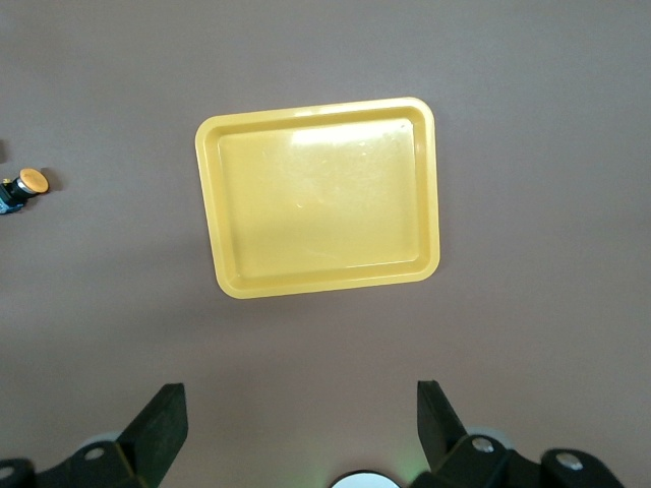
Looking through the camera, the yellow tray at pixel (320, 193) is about 0.59 meters away.
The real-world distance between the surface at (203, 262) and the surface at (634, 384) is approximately 0.74 meters.
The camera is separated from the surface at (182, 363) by 0.63 meters.
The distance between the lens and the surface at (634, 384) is 0.65 meters.
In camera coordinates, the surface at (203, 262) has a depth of 0.60 meters.
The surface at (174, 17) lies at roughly 0.53 meters from the camera.
